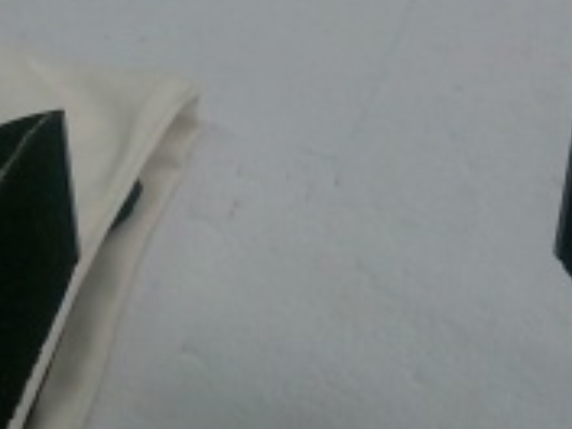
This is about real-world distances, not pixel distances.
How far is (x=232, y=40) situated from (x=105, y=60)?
0.043m

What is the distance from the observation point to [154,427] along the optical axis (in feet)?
0.508

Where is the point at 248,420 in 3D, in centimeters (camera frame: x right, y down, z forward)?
(-0.8, 4.4, 15.7)

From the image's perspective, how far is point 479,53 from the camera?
9.34 inches

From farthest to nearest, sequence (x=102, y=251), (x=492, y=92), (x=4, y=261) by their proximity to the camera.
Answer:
(x=492, y=92) → (x=102, y=251) → (x=4, y=261)

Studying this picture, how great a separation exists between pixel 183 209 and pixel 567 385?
103mm

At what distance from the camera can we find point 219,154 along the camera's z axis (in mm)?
205

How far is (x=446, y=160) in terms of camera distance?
0.206 metres

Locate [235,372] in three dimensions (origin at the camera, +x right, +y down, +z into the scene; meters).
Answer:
(-0.012, 0.036, 0.164)

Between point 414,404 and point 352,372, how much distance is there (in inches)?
0.59

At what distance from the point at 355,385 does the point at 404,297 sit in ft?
0.088

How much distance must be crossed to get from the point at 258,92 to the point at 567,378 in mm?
118

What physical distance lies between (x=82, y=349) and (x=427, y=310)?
0.083 meters

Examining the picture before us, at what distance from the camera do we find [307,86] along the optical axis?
0.737 feet

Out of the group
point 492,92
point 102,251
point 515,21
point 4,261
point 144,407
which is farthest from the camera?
point 515,21

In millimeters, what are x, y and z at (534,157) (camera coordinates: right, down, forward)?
(72, -17, 209)

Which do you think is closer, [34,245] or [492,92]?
[34,245]

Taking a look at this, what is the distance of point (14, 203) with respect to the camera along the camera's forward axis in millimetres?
84

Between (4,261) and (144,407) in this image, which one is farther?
(144,407)

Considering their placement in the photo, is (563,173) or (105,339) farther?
(563,173)

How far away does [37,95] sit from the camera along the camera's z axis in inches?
8.46

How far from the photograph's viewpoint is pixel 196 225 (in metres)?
0.189

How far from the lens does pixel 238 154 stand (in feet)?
0.673
